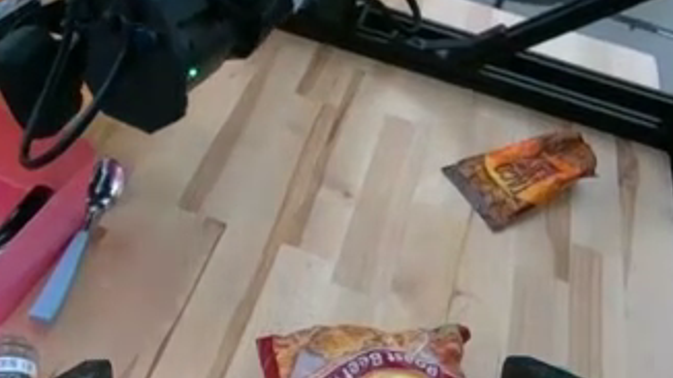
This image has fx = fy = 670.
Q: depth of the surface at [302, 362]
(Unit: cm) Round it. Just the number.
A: 41
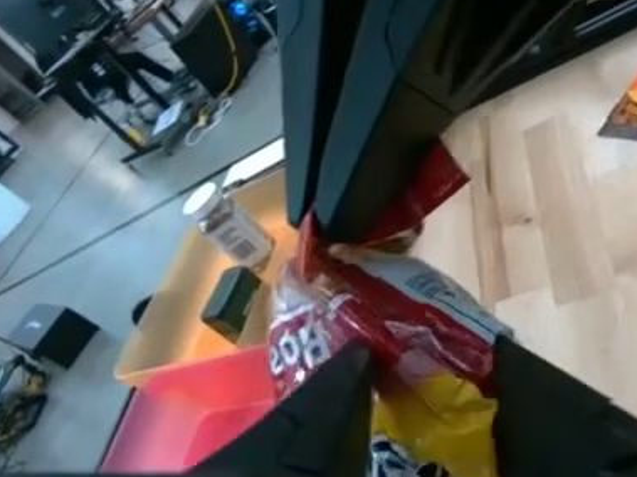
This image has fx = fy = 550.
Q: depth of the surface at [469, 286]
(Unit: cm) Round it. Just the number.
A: 42
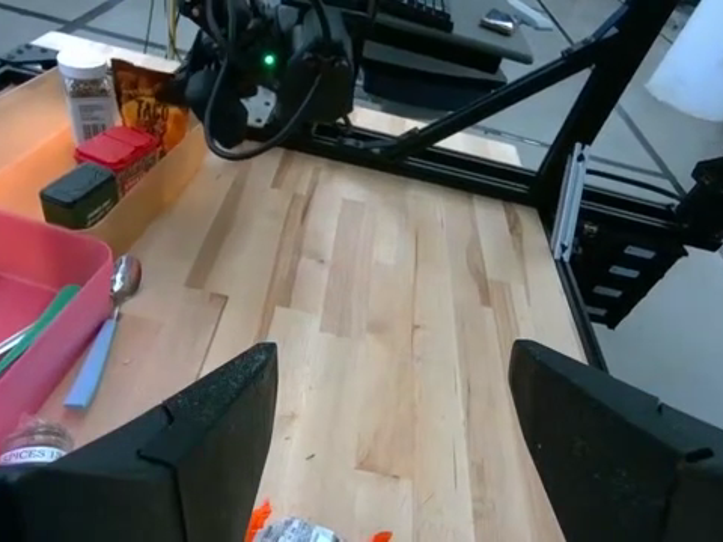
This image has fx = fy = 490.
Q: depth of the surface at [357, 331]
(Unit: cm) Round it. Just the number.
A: 46
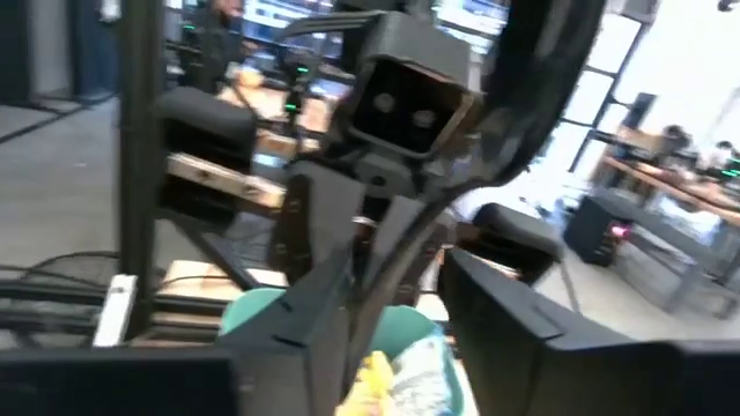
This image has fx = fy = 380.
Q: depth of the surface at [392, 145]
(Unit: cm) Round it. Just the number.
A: 18
